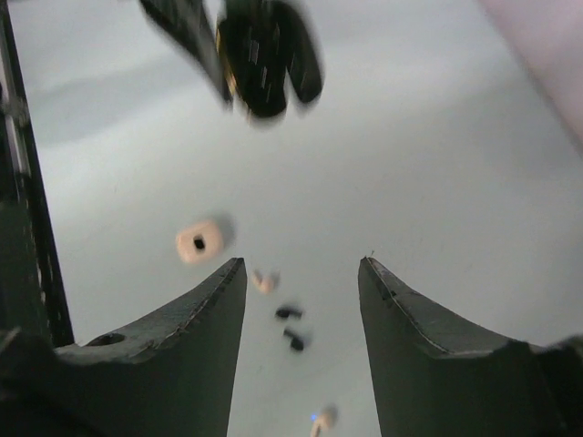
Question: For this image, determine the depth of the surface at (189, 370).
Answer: Somewhere near 7.5 centimetres.

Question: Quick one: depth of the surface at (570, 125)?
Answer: 55.0 centimetres.

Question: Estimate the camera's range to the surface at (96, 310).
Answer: Depth: 46.0 centimetres.

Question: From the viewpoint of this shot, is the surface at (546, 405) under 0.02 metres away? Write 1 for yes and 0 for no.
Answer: 0

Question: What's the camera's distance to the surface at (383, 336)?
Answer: Looks like 10.3 centimetres.

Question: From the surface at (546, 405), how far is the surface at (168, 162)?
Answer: About 52.9 centimetres apart.

